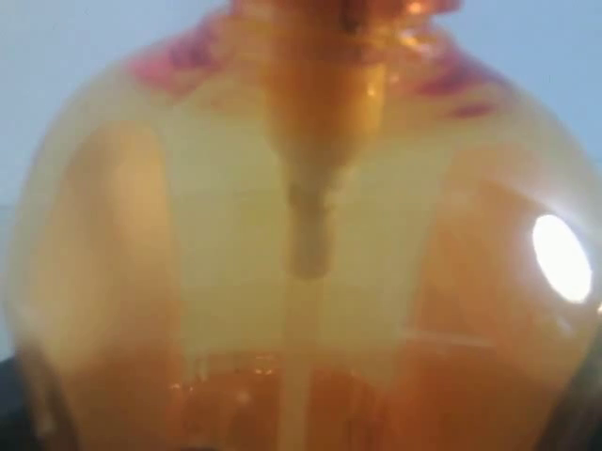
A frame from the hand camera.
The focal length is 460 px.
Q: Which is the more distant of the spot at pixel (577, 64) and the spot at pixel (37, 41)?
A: The spot at pixel (577, 64) is further.
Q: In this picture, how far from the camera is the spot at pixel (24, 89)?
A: The depth is 40.3 cm.
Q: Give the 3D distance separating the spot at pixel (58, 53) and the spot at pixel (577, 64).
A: Around 47.6 cm, point to point.
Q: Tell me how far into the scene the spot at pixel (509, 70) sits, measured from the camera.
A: Close to 45.2 cm.
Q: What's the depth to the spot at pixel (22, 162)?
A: Depth: 44.1 cm.
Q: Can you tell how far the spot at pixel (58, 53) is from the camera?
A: I'd say 39.0 cm.
